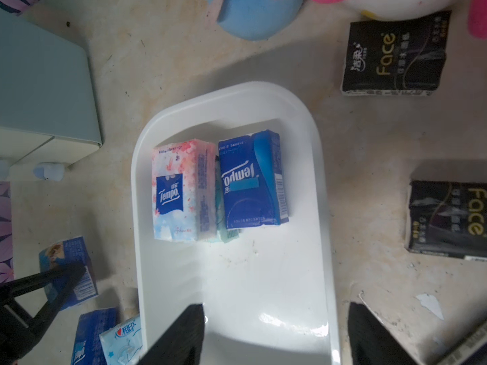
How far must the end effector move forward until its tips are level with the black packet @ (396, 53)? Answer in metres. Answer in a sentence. The axial distance from the jaws to the black packet @ (396, 53) is 0.112 meters.
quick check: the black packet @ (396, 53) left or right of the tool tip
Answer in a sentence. In the photo, the black packet @ (396, 53) is found to the right of the gripper.
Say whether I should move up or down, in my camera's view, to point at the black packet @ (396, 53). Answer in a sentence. Judging by the wrist camera, the tool tip reaches alignment with the black packet @ (396, 53) by moving up.
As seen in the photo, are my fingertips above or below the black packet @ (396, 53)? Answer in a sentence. The fingertips appear below the black packet @ (396, 53) in the photo.
